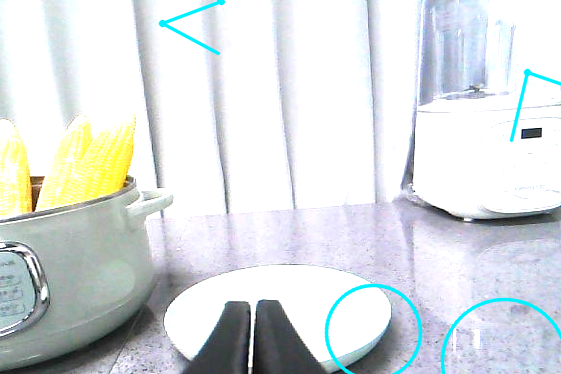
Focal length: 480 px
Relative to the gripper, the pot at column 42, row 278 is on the left.
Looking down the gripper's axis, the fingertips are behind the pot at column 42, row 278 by twenty-three centimetres.
